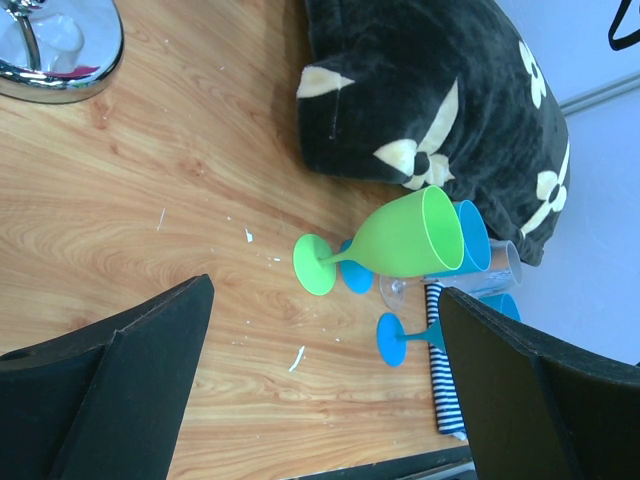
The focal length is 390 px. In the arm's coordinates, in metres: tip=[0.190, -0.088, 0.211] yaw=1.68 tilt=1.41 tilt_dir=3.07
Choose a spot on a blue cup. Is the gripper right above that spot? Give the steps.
Blue cup: pixel (476, 225)
Going straight down, the gripper lands at: (105, 349)
Gap right in the image ≈ 0.311 m
Gap up in the image ≈ 0.177 m
Image right, in the arm's axes = (cos(yaw), sin(yaw)) = (cos(1.68), sin(1.68)) = (-0.109, 0.994)
Image up, in the arm's axes = (-sin(yaw), cos(yaw)) = (-0.994, -0.109)
Move = gap right · image right + gap up · image up = 0.311 · (-0.109, 0.994) + 0.177 · (-0.994, -0.109) = (-0.210, 0.290) m
New position = tip + move = (0.190, -0.088) + (-0.210, 0.290) = (-0.020, 0.202) m
Distance to move = √((-0.210)² + 0.290²) = 0.358 m
Lined up (within 0.02 m)? 0.358 ≥ 0.02, so no
